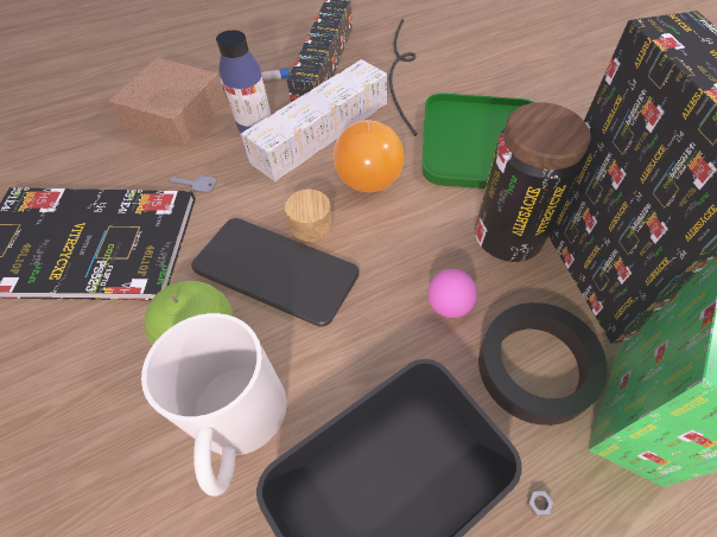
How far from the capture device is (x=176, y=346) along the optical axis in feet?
1.118

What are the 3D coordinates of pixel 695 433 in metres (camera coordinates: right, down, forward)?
(0.208, 0.102, 0.261)

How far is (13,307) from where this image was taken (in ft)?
1.508

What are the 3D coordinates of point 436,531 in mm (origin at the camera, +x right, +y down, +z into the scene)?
(58, 195, 327)

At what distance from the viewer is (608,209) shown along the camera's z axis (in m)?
0.374

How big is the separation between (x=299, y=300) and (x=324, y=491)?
0.170 metres

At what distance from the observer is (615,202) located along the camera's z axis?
364 millimetres

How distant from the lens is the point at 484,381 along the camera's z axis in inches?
15.24

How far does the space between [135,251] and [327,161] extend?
227 millimetres

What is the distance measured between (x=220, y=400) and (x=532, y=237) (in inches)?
12.42

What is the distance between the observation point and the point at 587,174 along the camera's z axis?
1.293 ft

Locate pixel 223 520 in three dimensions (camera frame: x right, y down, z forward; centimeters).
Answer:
(-9.9, 18.9, 34.4)

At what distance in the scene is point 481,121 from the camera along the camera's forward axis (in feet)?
1.925

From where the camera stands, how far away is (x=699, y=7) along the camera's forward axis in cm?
74.1

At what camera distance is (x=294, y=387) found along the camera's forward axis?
0.400 m
